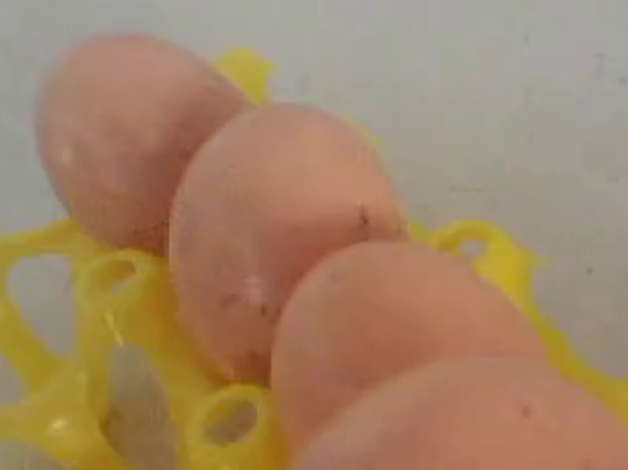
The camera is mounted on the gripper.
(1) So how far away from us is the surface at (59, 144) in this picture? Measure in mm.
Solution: About 235 millimetres
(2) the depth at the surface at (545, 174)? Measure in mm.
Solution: About 260 millimetres
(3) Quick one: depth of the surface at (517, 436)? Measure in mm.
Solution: About 96 millimetres
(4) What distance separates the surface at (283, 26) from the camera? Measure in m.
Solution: About 0.340 metres
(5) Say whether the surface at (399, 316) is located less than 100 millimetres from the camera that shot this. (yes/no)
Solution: No
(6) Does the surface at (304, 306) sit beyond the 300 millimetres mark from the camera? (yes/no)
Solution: No
